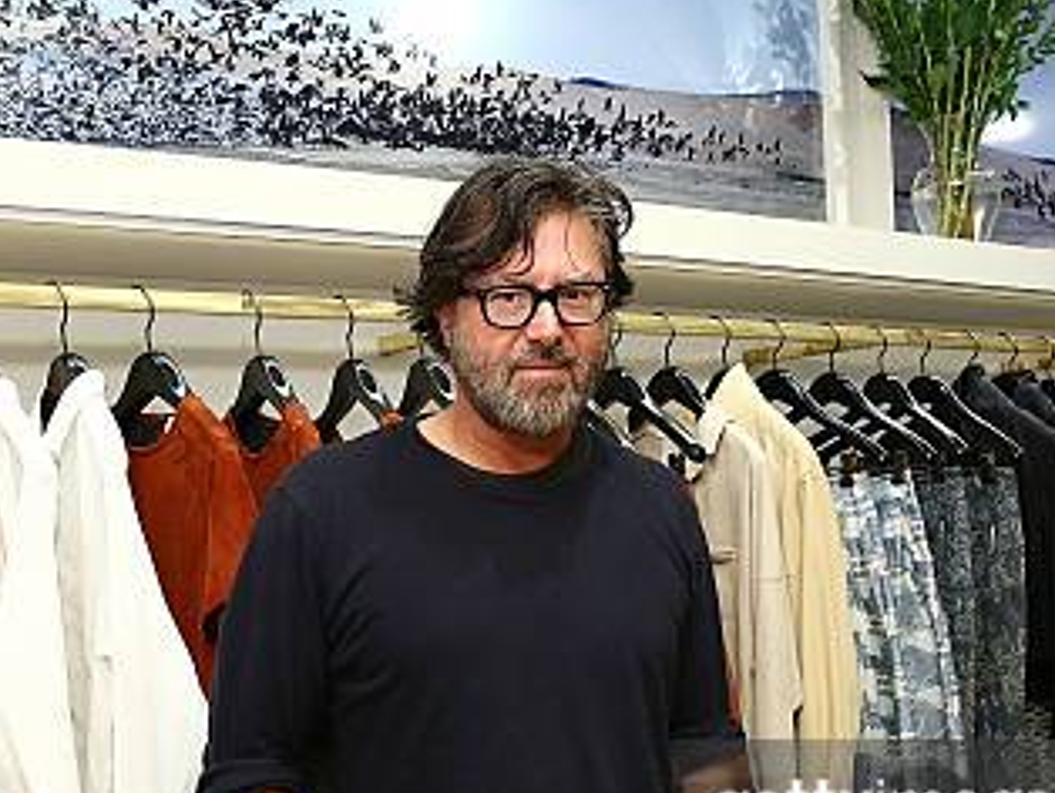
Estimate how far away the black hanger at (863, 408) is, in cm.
251.8
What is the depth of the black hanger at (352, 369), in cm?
201.4
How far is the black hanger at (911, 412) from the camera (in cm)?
255.1
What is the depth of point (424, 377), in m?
2.021
